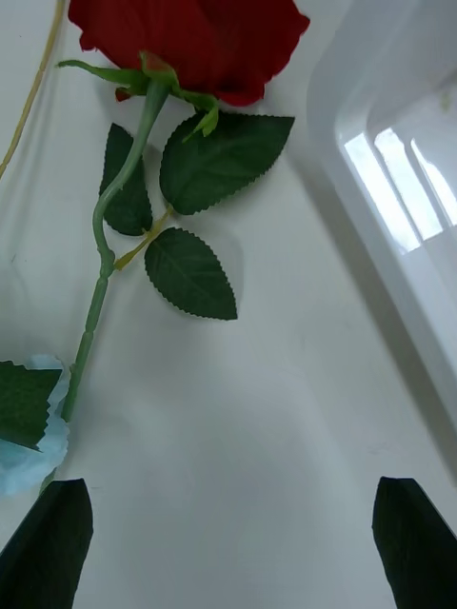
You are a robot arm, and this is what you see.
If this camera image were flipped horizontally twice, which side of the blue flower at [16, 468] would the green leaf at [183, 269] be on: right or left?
Right.
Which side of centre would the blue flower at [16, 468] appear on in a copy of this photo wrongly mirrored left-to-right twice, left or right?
Left.
